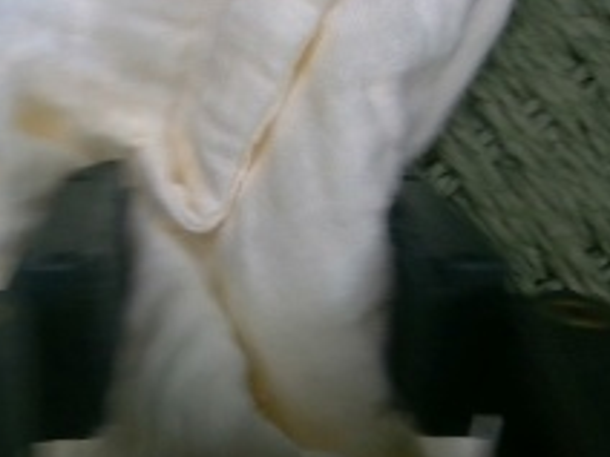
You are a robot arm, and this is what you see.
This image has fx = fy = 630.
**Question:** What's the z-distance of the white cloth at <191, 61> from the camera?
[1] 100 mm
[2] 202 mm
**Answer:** [1] 100 mm

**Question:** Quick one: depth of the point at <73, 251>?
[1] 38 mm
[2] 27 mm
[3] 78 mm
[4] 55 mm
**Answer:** [3] 78 mm

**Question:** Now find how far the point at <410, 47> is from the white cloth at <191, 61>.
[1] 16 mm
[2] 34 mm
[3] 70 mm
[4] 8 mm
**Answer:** [2] 34 mm

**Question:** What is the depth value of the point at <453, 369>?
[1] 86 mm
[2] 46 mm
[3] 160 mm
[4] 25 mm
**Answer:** [1] 86 mm

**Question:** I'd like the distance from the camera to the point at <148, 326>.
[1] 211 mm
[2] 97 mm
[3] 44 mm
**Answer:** [2] 97 mm

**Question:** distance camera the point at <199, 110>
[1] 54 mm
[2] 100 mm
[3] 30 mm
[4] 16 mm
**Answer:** [2] 100 mm

